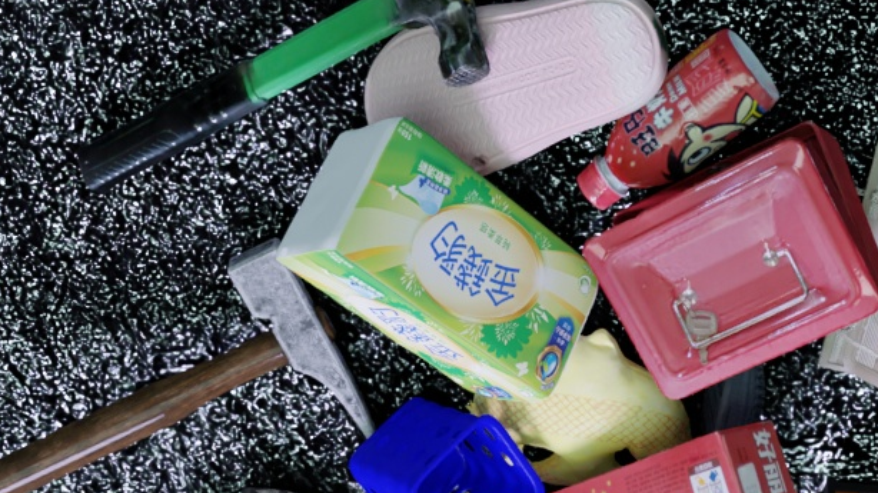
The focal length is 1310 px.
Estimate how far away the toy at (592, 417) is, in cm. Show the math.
Edge pixels: (469, 406), (689, 437)
True span ≈ 16.3 cm
Apparent span = √((689 - 469)² + (437 - 406)²) = 222 px
Distance = focal length × true span / apparent span = 1310 × 16.3 / 222 = 96.2 cm
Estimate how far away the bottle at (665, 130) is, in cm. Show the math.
Edge pixels: (586, 199), (757, 59)
True span ≈ 14.4 cm
Apparent span = √((757 - 586)² + (199 - 59)²) = 221 px
Distance = focal length × true span / apparent span = 1310 × 14.4 / 221 = 85.4 cm
